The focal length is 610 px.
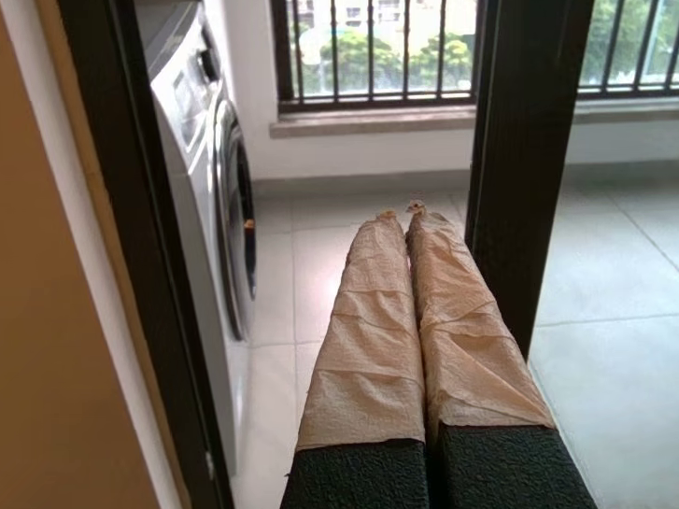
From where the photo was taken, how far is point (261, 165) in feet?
8.169

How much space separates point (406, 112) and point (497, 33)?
6.651 feet

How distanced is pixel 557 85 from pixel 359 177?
6.627 feet

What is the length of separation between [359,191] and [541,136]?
191.6 cm

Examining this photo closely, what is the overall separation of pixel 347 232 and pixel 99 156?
1.635 m

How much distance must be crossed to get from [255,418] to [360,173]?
1340 mm

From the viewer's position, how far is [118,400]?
1.986 feet

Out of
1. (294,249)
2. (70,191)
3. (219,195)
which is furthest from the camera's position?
(294,249)

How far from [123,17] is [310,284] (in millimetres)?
1477

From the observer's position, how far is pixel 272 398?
1535 millimetres

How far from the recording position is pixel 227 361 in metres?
1.145

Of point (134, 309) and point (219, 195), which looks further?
point (219, 195)

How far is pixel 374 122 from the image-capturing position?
243.3 cm

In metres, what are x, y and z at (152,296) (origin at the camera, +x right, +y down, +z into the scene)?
(-0.196, 0.045, 0.644)

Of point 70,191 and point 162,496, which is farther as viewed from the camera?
point 162,496

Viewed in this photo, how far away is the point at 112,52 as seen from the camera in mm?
510

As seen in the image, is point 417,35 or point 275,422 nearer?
point 275,422

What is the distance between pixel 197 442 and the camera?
76.5 centimetres

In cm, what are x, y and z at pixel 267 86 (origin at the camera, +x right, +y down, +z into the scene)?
(-27.2, -64.1, 233.9)

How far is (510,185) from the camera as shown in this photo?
57.6cm

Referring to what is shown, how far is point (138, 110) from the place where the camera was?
0.546m

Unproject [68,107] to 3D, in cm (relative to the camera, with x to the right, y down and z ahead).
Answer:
(-23.2, -12.6, 52.6)

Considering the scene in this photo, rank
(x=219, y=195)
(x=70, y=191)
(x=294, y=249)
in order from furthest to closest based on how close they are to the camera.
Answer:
(x=294, y=249), (x=219, y=195), (x=70, y=191)
